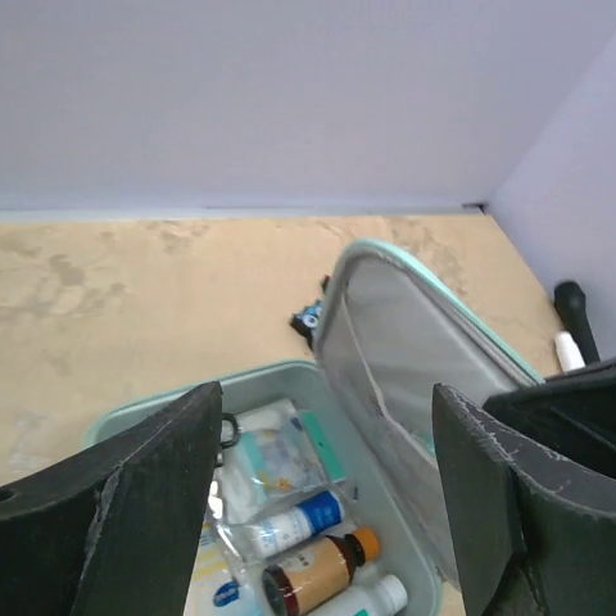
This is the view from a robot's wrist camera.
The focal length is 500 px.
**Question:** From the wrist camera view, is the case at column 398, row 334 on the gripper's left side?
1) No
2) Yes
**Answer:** 1

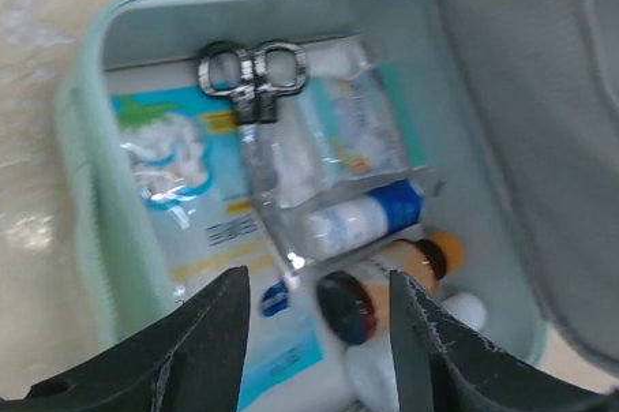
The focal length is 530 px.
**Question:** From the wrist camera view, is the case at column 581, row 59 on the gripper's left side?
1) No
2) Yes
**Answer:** 1

